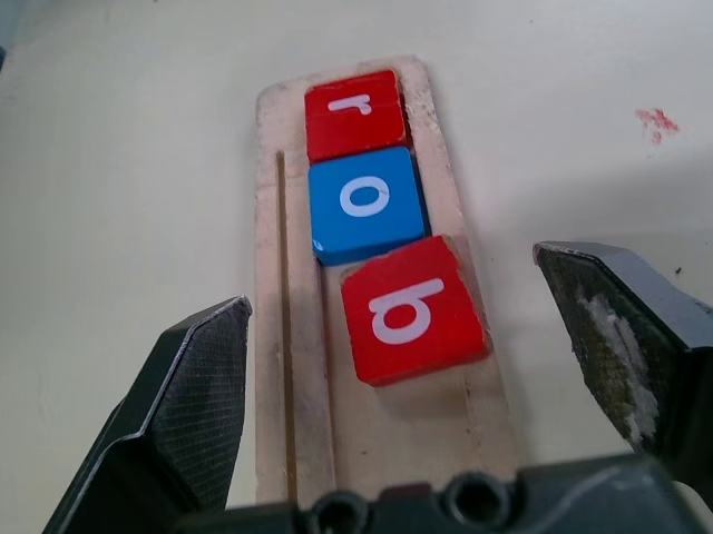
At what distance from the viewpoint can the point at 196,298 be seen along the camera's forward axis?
0.13 m

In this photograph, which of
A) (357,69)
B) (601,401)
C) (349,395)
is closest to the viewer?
(601,401)

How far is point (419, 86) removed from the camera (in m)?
0.14

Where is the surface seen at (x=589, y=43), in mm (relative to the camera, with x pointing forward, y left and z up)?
(141, -77, 72)

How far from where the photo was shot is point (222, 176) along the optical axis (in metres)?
0.14

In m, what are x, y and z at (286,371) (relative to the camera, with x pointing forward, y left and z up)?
(0.107, 0.016, -0.025)

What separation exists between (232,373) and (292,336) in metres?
0.02

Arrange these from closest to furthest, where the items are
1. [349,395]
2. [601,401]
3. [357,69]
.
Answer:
[601,401] < [349,395] < [357,69]

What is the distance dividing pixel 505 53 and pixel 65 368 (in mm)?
167

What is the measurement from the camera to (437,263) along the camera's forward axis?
10.6cm

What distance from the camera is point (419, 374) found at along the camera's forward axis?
10.0cm

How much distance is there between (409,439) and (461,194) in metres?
0.07

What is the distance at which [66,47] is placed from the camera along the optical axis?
19.3cm

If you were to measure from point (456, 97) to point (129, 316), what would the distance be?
12.0 centimetres

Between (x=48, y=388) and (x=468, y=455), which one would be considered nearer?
(x=468, y=455)

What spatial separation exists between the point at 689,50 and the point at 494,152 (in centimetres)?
6.8

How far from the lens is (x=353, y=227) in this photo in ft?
0.38

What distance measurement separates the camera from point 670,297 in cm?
6.5

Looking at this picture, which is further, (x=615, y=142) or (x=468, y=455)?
(x=615, y=142)

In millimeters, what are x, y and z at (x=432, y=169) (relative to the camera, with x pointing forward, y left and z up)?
(125, -23, 28)

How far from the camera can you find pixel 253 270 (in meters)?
0.13

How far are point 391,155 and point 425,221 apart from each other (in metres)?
0.02
